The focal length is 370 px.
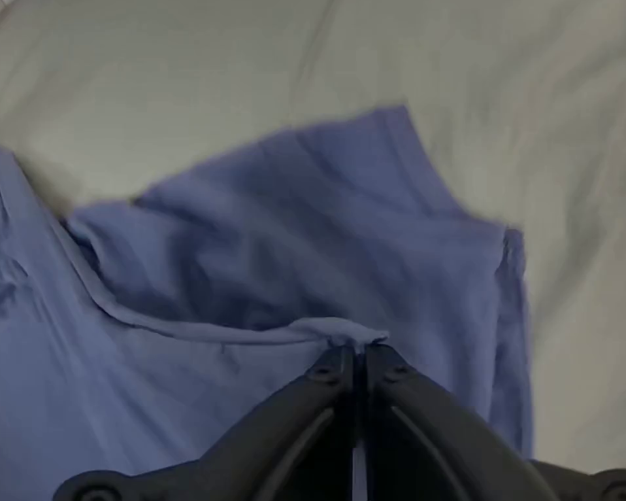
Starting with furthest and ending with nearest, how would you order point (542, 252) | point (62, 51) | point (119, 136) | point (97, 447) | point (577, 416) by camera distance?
point (62, 51) → point (119, 136) → point (97, 447) → point (542, 252) → point (577, 416)

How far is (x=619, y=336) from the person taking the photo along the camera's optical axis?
130 millimetres

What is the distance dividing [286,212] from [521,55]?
7.05 inches

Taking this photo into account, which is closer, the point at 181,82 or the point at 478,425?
the point at 478,425

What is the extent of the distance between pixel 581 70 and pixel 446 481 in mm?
243

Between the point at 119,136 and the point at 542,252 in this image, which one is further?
the point at 119,136

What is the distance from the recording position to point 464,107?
0.611 ft

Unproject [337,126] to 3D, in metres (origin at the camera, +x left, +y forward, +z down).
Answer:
(-0.013, 0.197, -0.068)

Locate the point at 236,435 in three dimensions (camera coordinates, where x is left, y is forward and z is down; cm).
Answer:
(1.7, 7.4, 4.0)

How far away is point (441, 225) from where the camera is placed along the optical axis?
165 millimetres

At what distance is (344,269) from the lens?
17.1cm

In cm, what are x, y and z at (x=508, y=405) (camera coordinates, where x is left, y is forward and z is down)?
(-8.0, 13.6, 6.9)

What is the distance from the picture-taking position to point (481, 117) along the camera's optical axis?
18.2 centimetres

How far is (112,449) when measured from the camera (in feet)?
0.58

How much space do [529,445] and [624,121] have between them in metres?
0.19

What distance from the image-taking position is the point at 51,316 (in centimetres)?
20.5

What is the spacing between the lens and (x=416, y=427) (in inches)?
2.88

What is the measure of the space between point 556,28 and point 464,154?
0.14 meters

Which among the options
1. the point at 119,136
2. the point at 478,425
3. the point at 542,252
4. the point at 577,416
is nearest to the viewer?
the point at 478,425

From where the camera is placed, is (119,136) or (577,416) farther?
(119,136)

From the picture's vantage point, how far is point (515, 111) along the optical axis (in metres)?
0.18

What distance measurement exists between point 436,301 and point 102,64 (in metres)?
0.37

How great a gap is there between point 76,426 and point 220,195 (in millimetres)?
171
